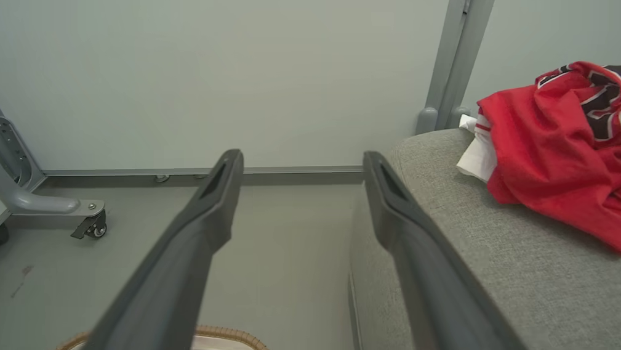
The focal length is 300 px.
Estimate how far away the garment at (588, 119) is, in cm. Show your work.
Physical size ≈ 12.3 cm
Edges: (547, 216), (611, 66)
Size in pixels = √((611 - 547)² + (216 - 66)²) = 163 px
Distance = focal length × physical size / size in pixels = 300 × 12.3 / 163 = 22.6 cm
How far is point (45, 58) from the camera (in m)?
0.599
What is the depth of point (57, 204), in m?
0.654
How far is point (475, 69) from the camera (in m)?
0.607
